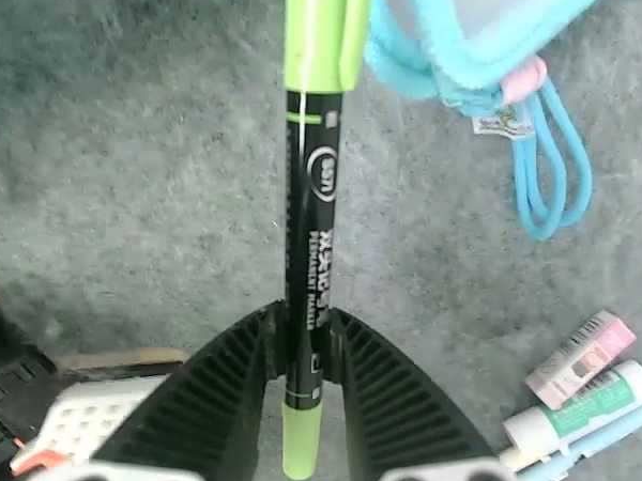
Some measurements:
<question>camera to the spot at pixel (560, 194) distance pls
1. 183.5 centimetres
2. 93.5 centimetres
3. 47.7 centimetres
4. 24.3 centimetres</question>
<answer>4</answer>
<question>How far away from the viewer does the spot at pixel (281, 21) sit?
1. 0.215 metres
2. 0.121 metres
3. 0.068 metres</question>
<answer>1</answer>
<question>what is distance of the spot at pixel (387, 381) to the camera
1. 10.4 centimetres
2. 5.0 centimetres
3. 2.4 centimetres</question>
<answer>1</answer>
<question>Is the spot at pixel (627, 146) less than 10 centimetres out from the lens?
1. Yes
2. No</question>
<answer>2</answer>
